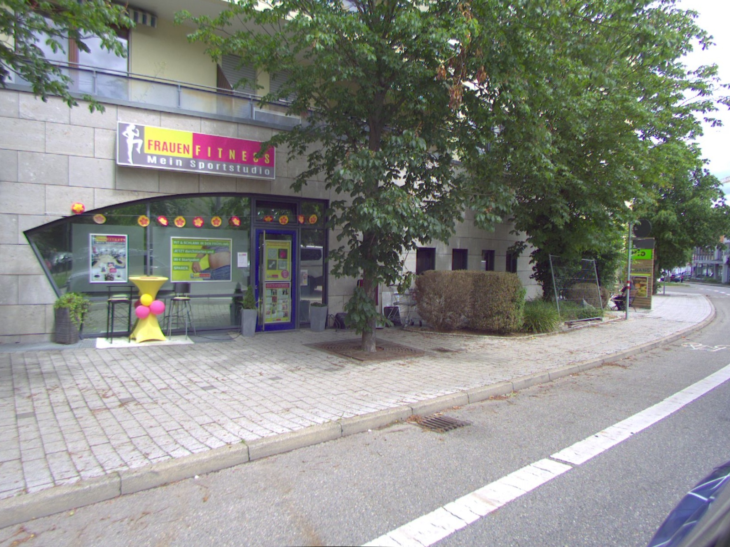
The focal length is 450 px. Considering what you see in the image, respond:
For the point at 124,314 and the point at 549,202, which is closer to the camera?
the point at 124,314

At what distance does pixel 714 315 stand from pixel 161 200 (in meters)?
18.2

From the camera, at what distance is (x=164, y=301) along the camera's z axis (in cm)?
811

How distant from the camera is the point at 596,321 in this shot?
1361 cm

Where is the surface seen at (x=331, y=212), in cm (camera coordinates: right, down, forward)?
(-65, -114, 867)

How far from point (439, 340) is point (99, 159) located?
7.34 meters

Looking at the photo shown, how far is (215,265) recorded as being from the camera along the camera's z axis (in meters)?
9.19

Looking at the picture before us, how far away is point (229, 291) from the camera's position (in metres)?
9.37

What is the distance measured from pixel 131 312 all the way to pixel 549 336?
896 centimetres

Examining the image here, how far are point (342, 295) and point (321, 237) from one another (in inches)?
54.8

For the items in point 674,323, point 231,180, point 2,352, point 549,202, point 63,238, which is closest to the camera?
point 2,352

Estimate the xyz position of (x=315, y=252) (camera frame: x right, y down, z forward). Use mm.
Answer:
(-1143, -461, 10426)

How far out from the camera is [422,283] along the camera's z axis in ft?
35.2

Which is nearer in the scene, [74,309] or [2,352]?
[2,352]

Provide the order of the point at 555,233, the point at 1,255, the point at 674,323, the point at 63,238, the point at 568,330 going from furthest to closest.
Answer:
the point at 674,323 > the point at 555,233 > the point at 568,330 > the point at 63,238 > the point at 1,255

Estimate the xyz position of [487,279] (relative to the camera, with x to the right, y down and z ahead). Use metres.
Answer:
(2.80, 0.13, 10.60)

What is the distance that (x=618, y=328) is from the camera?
12523 mm

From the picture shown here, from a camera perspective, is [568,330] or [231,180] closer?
[231,180]

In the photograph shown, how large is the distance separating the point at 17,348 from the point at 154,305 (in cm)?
214

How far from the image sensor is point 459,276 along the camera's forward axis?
1046 centimetres

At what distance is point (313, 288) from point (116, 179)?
4587 millimetres

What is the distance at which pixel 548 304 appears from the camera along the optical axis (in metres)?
13.0

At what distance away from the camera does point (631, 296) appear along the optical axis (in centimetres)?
1901
